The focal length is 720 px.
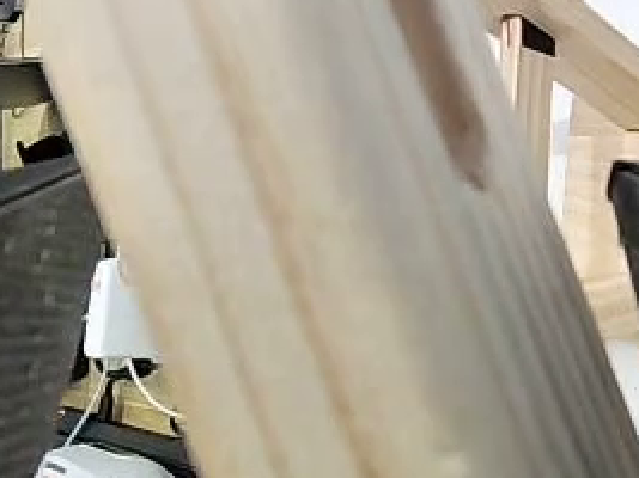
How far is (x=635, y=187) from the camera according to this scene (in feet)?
0.308

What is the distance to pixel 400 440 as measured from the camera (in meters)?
0.057

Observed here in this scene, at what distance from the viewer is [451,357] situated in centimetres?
5.8

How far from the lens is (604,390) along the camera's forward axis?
7.5 centimetres

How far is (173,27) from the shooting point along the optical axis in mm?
50

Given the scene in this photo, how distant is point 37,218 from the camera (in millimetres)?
81

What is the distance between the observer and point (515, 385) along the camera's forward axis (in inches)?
2.46

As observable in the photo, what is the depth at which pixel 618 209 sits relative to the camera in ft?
0.338

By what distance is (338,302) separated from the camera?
0.055 meters
